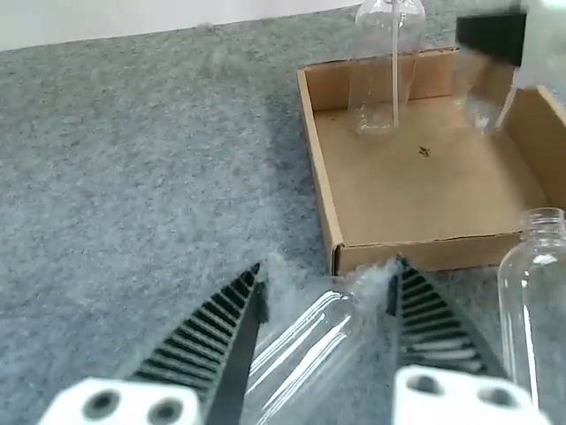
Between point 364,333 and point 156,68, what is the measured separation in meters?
0.298

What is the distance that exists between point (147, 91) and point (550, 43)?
297 mm

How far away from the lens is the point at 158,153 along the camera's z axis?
0.305 m

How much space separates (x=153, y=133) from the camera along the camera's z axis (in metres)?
0.319

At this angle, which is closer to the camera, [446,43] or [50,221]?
[50,221]

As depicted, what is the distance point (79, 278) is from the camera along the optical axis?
0.246 m

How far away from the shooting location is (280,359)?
0.689 ft

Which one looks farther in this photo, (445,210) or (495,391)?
(445,210)

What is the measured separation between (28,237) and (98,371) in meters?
0.112

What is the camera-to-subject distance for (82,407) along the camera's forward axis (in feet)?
0.237

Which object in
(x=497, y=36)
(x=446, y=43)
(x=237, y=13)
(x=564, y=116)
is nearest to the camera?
(x=497, y=36)

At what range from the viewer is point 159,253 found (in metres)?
0.253

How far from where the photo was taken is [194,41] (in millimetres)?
394

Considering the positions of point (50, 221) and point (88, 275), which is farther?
point (50, 221)

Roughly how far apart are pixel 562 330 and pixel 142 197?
0.871 ft

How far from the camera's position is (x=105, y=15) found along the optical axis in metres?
0.395

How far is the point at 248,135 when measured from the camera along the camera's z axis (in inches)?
12.25

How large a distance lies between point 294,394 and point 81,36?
0.399 m

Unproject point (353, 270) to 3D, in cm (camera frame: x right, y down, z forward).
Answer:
(3.8, 3.2, 21.7)

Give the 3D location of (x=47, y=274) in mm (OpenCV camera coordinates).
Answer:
(-146, 39, 249)

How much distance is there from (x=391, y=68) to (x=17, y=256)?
0.895 ft

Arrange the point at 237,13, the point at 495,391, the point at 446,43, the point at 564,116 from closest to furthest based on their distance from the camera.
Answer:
the point at 495,391 < the point at 564,116 < the point at 446,43 < the point at 237,13

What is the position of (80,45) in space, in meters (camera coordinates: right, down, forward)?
(-0.203, -0.167, 0.402)
